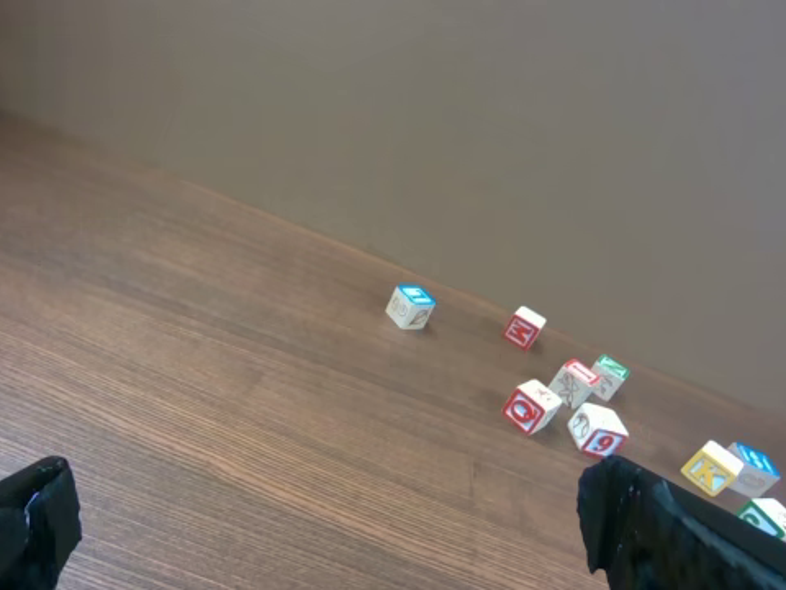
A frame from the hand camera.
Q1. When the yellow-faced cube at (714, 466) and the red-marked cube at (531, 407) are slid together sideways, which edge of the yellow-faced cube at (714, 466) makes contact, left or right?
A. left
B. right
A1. A. left

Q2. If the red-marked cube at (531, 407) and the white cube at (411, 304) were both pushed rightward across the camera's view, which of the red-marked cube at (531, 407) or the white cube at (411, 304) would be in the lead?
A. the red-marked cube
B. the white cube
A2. A. the red-marked cube

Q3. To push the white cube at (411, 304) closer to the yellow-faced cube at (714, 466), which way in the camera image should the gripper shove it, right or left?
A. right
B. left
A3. A. right

